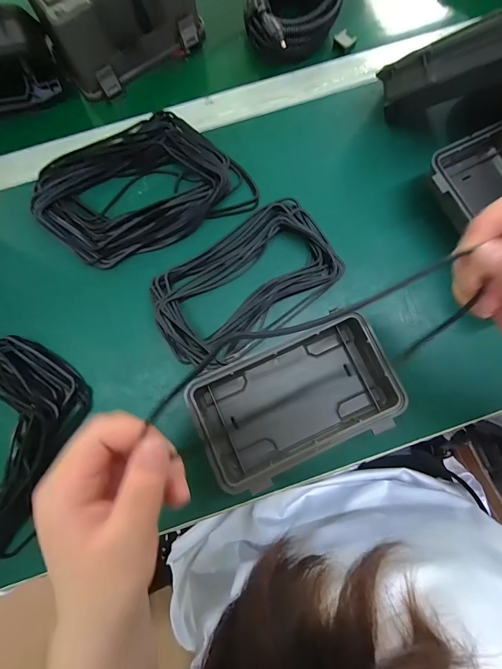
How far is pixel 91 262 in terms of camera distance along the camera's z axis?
0.334m

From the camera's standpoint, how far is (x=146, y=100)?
0.430 m

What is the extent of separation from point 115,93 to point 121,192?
129 millimetres

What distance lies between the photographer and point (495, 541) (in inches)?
10.25

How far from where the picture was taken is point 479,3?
462 millimetres

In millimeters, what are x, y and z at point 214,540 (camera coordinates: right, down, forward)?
(-44, 251, 385)

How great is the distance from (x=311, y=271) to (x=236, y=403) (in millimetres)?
155

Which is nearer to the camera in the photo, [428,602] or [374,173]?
[428,602]

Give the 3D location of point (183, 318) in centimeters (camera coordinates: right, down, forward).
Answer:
(-6.8, -1.6, 31.7)

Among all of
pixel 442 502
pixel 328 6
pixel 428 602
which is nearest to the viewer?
pixel 428 602

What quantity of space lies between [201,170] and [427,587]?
40.4 cm

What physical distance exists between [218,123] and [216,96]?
0.113ft

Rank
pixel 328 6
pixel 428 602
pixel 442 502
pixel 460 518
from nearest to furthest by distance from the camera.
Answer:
pixel 428 602 < pixel 460 518 < pixel 442 502 < pixel 328 6

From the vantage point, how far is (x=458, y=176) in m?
0.332

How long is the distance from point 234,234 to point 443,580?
332 mm

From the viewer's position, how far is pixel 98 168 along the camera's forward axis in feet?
1.138

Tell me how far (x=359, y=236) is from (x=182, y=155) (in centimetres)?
24.8

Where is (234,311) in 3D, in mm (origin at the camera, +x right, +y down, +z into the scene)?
(-17, -24, 329)

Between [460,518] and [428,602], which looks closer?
[428,602]

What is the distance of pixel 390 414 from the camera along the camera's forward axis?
26.6 centimetres

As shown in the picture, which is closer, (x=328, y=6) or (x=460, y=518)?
(x=460, y=518)

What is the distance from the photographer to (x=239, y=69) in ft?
1.503

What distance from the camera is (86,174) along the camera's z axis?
34.3 cm
